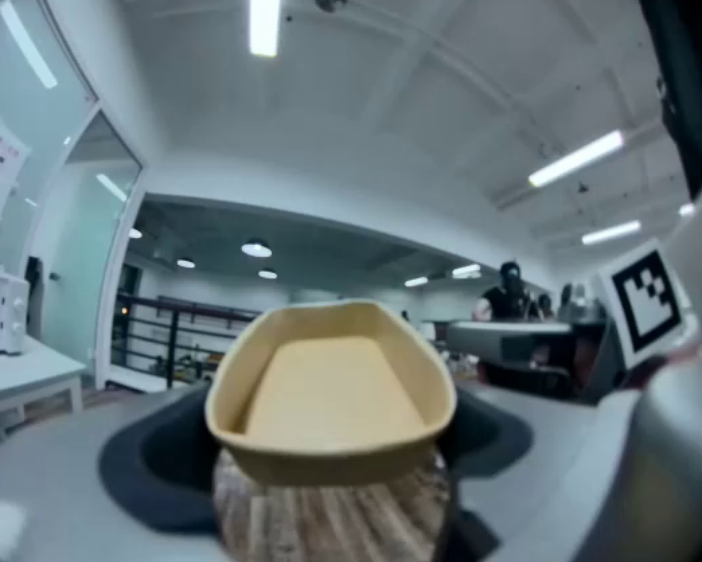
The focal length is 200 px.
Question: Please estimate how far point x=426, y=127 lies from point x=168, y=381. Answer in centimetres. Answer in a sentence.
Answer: In the real scene, point x=426, y=127 and point x=168, y=381 are separated by 450.2 centimetres, point to point.

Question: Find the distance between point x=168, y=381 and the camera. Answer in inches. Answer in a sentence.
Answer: The range from the camera to point x=168, y=381 is 56.9 inches.

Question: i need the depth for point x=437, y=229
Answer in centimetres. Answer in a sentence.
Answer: Point x=437, y=229 sits 279.3 centimetres from the camera.

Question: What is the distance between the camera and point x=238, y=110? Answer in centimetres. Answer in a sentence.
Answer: From the lens, point x=238, y=110 is about 200.9 centimetres away.

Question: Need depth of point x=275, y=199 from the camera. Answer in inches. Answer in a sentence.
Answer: Seen from the camera, point x=275, y=199 lies at a depth of 79.4 inches.

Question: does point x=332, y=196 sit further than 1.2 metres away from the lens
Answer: Yes

